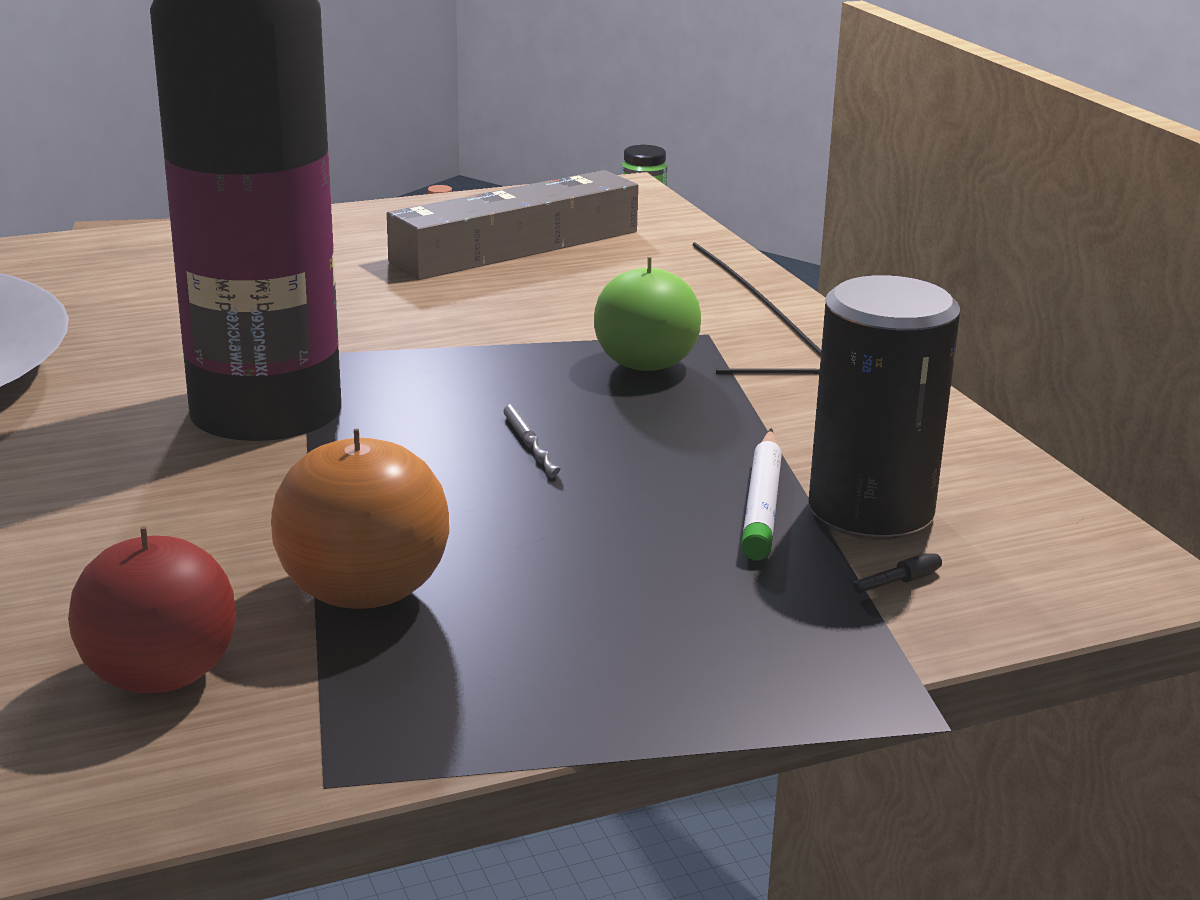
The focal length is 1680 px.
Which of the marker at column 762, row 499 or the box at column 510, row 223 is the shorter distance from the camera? The marker
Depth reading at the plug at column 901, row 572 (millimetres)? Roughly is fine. 813 mm
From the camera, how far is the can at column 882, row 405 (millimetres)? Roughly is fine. 820 mm
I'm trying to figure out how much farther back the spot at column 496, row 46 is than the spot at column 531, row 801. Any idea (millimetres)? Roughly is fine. 3510 mm
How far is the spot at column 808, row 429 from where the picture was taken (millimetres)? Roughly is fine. 974 mm
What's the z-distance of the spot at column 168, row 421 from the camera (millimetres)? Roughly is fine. 966 mm
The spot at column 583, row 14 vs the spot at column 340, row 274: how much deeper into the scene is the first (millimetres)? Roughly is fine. 2811 mm
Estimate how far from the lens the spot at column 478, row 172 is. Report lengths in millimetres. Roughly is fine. 4373 mm
